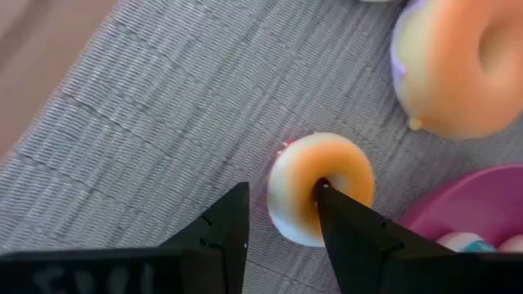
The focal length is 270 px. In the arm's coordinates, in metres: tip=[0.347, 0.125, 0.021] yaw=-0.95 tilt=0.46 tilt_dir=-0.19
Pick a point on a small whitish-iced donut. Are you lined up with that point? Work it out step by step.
Small whitish-iced donut: pixel (319, 188)
Spot straight below the gripper: (288, 195)
Gap right in the picture ~ 0.010 m
Gap up in the picture ~ 0.004 m
Picture right, in the arm's axes = (cos(yaw), sin(yaw)) = (cos(-0.95), sin(-0.95)) = (0.582, -0.813)
Picture up, in the arm's axes = (-sin(yaw), cos(yaw)) = (0.813, 0.582)
Move = gap right * picture right + gap up * picture up = 0.010 * (0.582, -0.813) + 0.004 * (0.813, 0.582) = (0.009, -0.006) m
New position = tip + move = (0.347, 0.125) + (0.009, -0.006) = (0.356, 0.119) m
Distance to move = sqrt(0.009**2 + (-0.006)**2) = 0.011 m
Lined up (within 0.02 m)? 0.011 < 0.02, so yes
